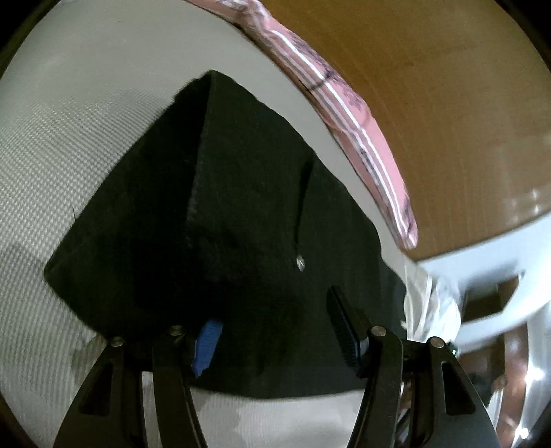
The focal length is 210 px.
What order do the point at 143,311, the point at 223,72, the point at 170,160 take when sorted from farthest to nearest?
the point at 223,72
the point at 170,160
the point at 143,311

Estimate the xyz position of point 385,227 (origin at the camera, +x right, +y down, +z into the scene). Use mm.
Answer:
(366, -15, 642)

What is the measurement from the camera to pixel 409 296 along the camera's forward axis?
3.089 ft

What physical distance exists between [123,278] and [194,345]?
0.070 meters

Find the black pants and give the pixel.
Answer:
(240, 220)

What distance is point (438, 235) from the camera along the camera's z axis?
0.835 meters

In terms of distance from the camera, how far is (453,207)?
2.270 feet

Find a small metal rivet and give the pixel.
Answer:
(300,263)

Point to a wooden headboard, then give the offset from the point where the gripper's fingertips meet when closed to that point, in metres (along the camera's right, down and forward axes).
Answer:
(430,86), offset (0.467, -0.476, 0.265)

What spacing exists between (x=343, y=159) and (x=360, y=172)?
0.250ft

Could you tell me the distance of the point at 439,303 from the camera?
3.314ft

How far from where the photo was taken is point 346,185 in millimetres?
436

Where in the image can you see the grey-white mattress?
[69,131]

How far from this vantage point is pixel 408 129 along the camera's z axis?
1.765 ft

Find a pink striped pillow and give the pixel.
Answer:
(362, 137)

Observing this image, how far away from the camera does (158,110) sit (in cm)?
14.4

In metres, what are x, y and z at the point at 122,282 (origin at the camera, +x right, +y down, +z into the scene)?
(-0.090, 0.029, 0.098)

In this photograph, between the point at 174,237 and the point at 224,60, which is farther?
the point at 224,60

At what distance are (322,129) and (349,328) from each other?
1.456 ft

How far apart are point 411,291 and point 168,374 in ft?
3.981

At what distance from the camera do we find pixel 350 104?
401mm

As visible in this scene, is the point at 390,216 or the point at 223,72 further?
the point at 390,216
